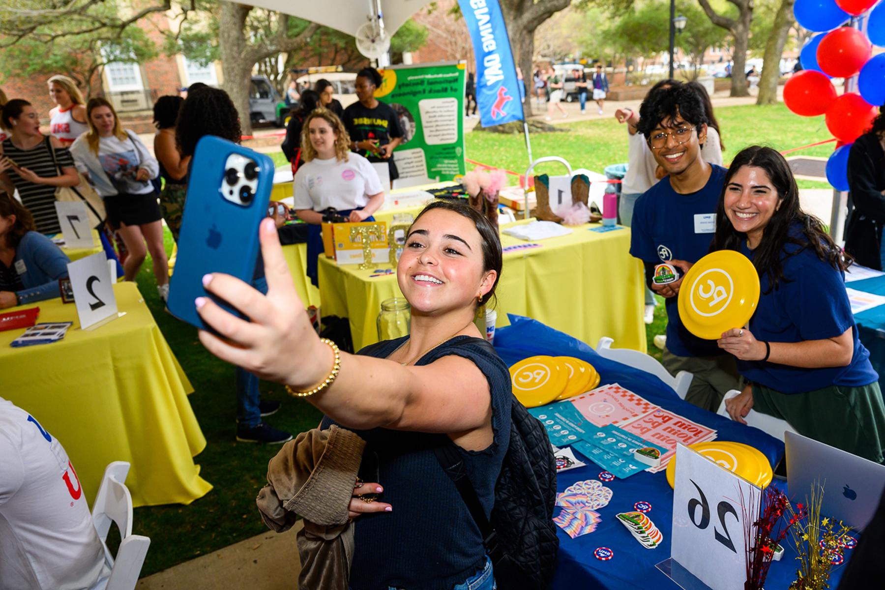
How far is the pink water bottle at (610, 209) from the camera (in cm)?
396.3
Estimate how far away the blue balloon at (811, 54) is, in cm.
425.8
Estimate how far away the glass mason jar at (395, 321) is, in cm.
251.8
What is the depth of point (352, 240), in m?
3.50
